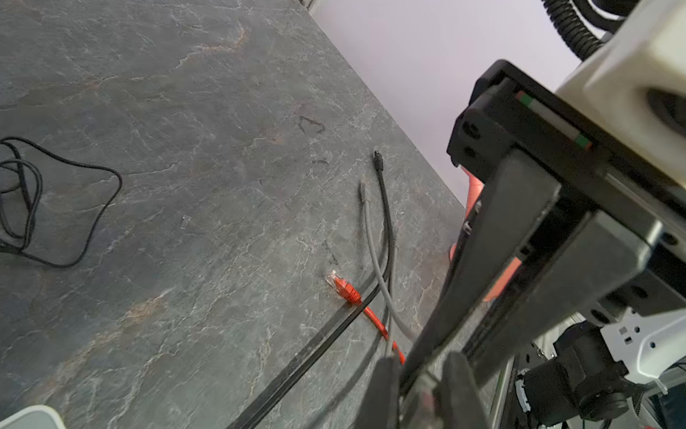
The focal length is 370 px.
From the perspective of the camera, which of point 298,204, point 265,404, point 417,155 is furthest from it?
point 417,155

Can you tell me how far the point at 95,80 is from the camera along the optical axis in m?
0.379

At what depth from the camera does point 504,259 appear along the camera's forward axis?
0.109m

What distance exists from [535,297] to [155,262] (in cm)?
29.4

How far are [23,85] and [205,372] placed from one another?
260mm

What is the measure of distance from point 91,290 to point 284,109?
0.307m

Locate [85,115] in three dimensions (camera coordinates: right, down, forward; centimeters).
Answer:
(-21.5, -8.3, 35.5)

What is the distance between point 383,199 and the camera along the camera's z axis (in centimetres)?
53.8

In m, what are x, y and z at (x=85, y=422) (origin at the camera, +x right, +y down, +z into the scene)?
(-0.141, 0.107, 0.255)

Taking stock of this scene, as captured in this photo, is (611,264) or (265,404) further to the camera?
(265,404)

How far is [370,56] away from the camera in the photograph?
2.575 feet

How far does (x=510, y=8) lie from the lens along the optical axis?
1.979 ft

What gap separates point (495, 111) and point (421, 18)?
0.683m

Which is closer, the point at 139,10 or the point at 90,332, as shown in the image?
the point at 90,332

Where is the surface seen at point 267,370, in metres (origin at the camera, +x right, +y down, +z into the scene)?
(-0.055, 0.113, 0.323)

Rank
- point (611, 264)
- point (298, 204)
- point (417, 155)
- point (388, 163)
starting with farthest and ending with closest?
1. point (417, 155)
2. point (388, 163)
3. point (298, 204)
4. point (611, 264)

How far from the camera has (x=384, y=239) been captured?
19.38 inches

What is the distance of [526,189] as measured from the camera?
10.8 cm

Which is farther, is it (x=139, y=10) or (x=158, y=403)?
(x=139, y=10)

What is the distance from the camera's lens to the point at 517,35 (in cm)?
61.2

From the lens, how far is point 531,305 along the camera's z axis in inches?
4.10

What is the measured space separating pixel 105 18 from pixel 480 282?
48.4 cm

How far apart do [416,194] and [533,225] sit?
50.3 centimetres
